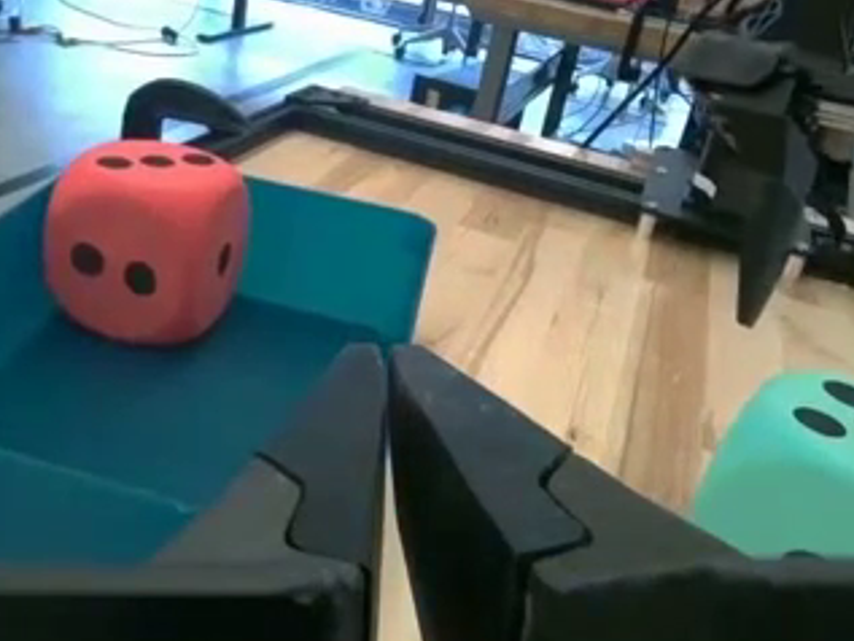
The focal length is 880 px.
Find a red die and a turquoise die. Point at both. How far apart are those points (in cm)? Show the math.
Red die: pixel (149, 203), depth ≈ 39.2 cm
Turquoise die: pixel (849, 475), depth ≈ 27.9 cm
Gap across the image ≈ 26.2 cm
Depth gap = 39.2 − 27.9 = 11.3 cm
Total distance = √(gap across the image² + depth gap²) = √(26.2² + 11.3²) = 28.5 cm
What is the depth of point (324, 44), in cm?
449.4
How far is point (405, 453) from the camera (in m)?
0.091
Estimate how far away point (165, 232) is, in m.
0.393
